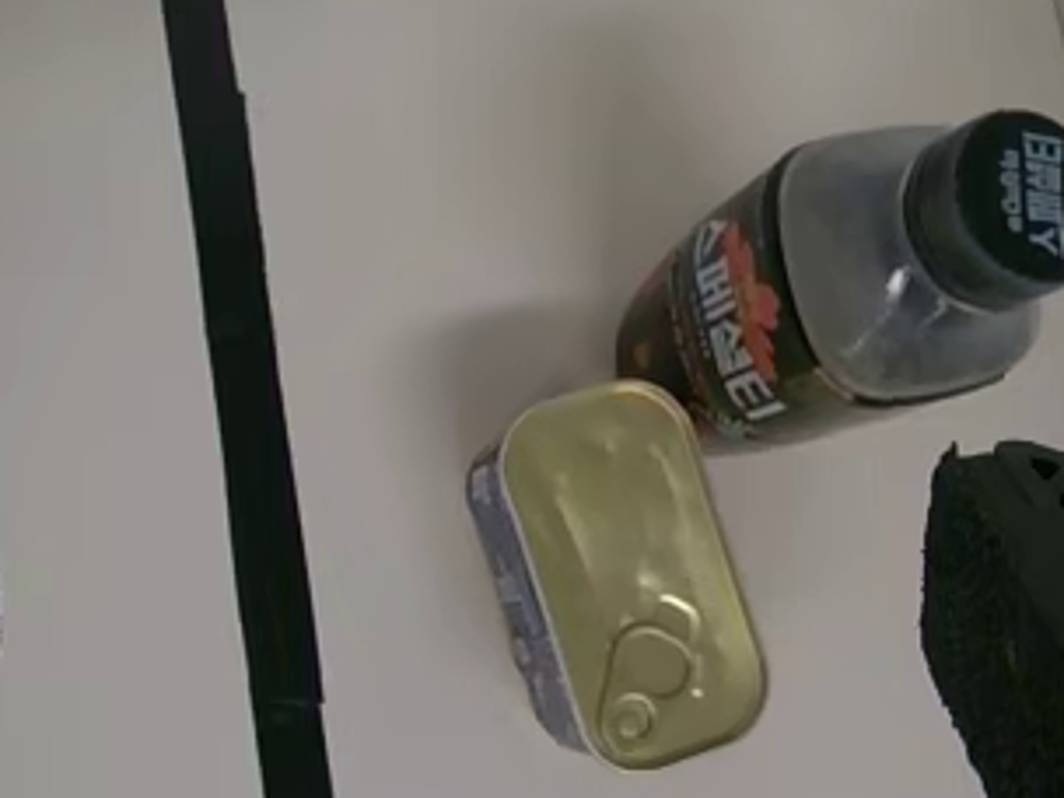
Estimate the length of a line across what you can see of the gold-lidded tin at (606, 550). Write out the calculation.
True size: about 9.9 cm
Edge pixels: (558, 396), (671, 760)
Size in the image = sqrt((671 - 558)^2 + (760 - 396)^2) = 381 px
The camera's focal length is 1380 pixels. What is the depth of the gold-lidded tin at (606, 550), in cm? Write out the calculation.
Distance = focal length * true size / size in the image = 1380 * 9.9 / 381 = 35.9 cm
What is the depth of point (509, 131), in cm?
43.0
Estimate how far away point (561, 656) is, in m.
0.356
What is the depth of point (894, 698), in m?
0.433
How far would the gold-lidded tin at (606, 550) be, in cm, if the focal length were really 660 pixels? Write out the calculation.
Distance = focal length * true size / size in the image = 660 * 9.9 / 381 = 17.1 cm
